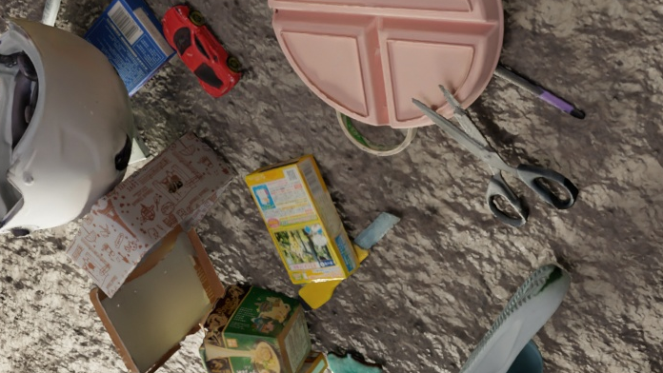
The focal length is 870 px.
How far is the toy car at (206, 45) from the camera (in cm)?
92.8
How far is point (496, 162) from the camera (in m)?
0.777
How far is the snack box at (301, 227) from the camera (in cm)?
96.8
